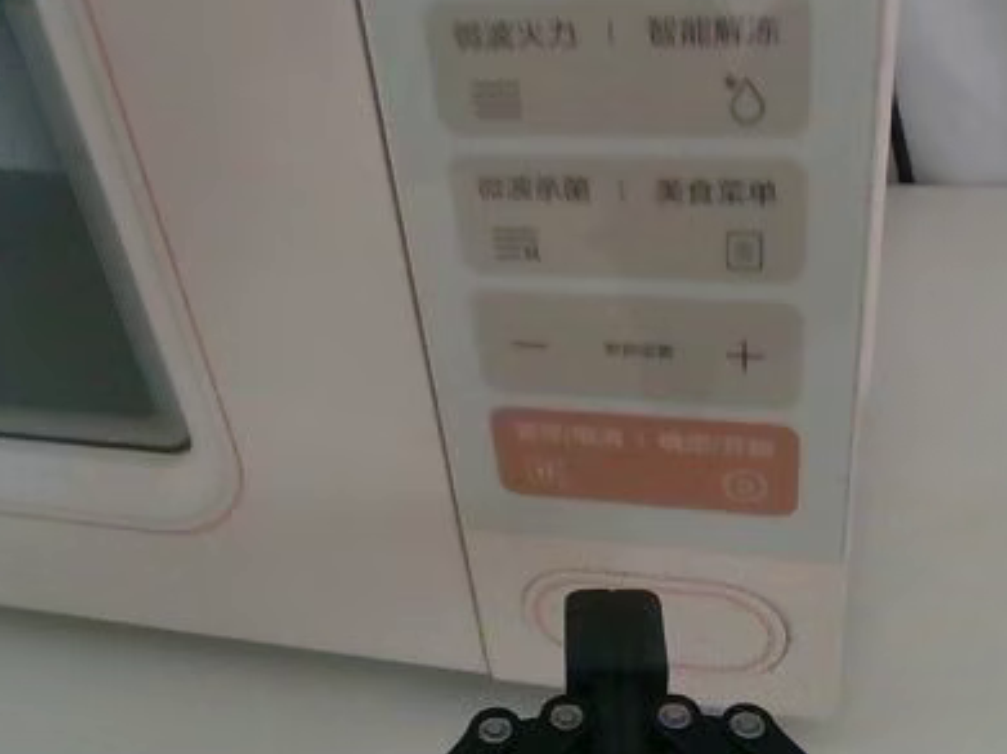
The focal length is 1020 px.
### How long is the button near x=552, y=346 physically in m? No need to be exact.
Approximately 0.06 meters

